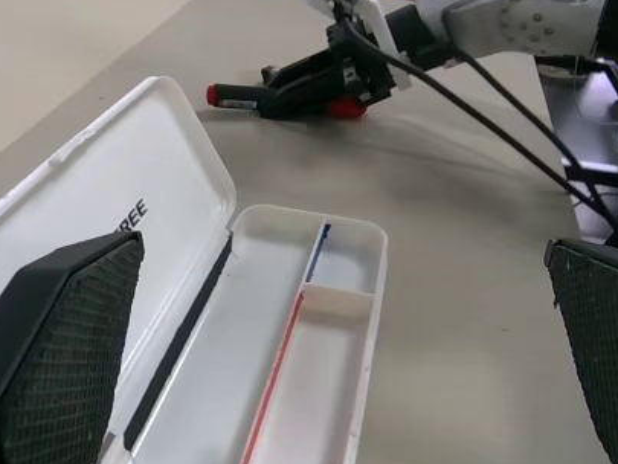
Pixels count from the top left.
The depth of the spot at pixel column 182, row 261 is 0.293 m.
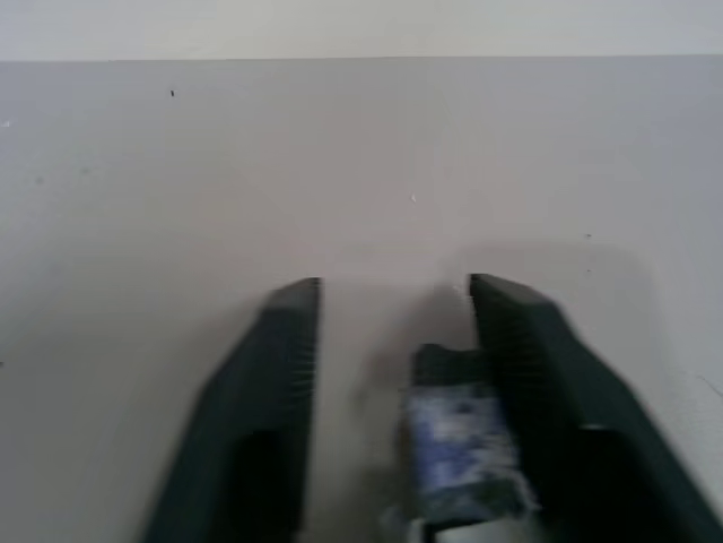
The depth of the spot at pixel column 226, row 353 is 0.094 m.
